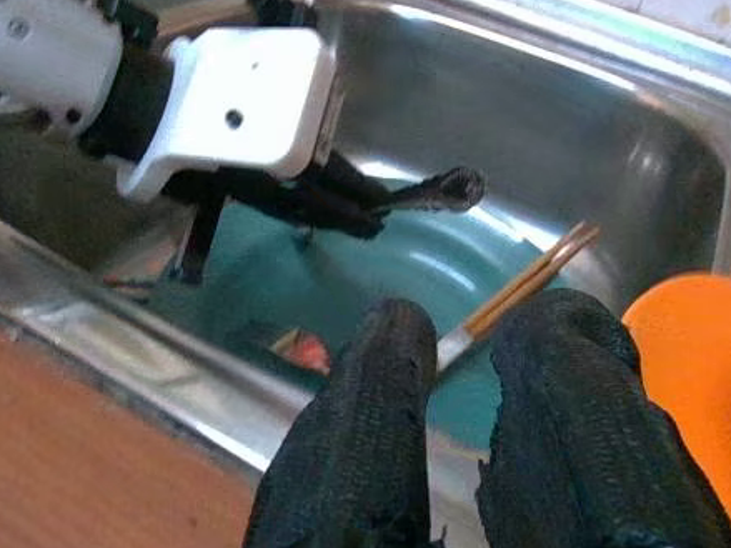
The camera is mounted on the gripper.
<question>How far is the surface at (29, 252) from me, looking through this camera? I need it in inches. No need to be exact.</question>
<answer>about 10 in</answer>
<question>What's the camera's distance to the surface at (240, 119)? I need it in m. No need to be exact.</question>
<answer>about 0.23 m</answer>
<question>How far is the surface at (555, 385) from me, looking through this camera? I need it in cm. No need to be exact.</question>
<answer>about 7 cm</answer>
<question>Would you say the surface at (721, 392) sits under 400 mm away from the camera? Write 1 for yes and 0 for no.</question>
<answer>1</answer>
